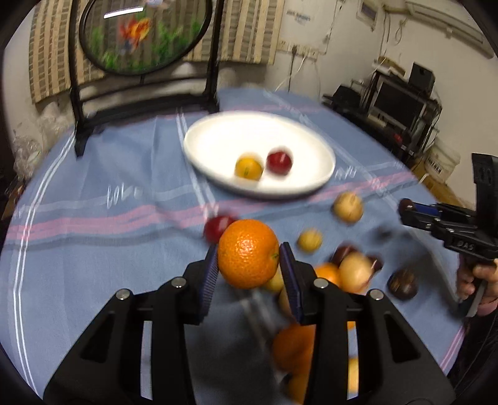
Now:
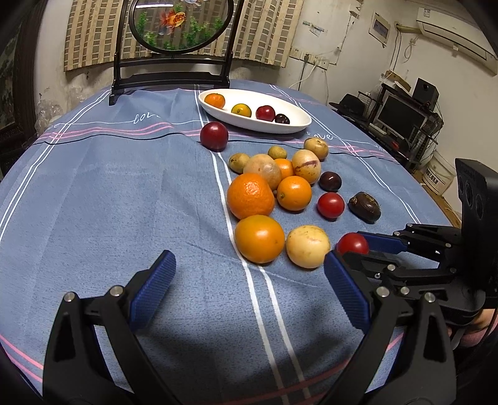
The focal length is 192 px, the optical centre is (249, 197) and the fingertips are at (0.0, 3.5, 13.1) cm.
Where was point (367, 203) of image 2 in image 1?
[406, 285]
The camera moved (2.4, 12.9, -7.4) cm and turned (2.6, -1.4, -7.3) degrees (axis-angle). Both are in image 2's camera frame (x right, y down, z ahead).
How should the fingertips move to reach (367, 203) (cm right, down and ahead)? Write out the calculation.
Match in image 1: (406, 285)
Lens distortion: too large to triangulate
Depth ≈ 21.1 cm
Right of the camera ≈ 15.1 cm
Down from the camera ≈ 0.8 cm
Offset = (right, down, depth) - fingertips = (15.1, 0.8, 21.1) - (0.0, 3.5, 13.1) = (15.1, -2.7, 8.0) cm
Would the fingertips close on that exact spot? no
